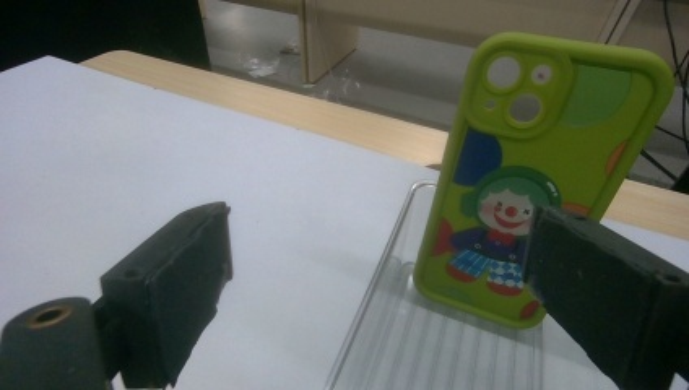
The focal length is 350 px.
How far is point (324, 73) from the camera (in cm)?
188.3
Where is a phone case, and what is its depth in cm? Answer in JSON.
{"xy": [563, 101], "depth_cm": 14.7}
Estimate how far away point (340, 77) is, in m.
1.859
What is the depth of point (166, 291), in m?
0.065
